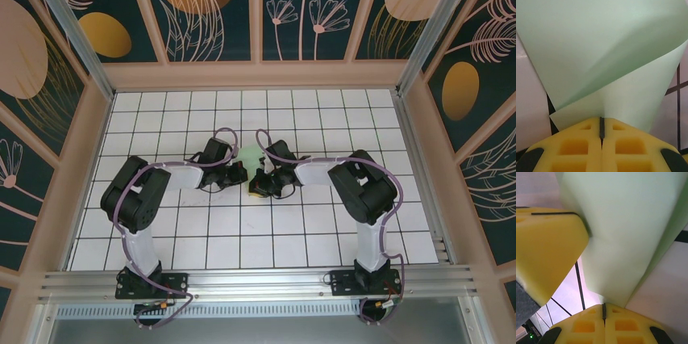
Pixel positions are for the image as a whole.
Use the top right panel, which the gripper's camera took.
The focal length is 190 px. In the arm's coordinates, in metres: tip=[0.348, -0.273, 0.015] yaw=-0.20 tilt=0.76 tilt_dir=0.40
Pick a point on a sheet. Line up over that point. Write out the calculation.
Sheet: at (590, 15)
Spot straight below the gripper: (595, 123)
Error right in the image: about -0.005 m
Error up in the image: about 0.055 m
Image right, in the arm's axes = (cos(yaw), sin(yaw)) = (cos(-0.20), sin(-0.20)) = (0.980, -0.199)
Image up, in the arm's axes = (-sin(yaw), cos(yaw)) = (0.199, 0.980)
Move = error right * image right + error up * image up = -0.005 * (0.980, -0.199) + 0.055 * (0.199, 0.980) = (0.006, 0.055) m
Goal = tip + move = (0.348, -0.273) + (0.006, 0.055) = (0.354, -0.218) m
Length of the move = sqrt(0.006^2 + 0.055^2) = 0.055 m
Already lined up (within 0.02 m)? 0.055 >= 0.02, so no
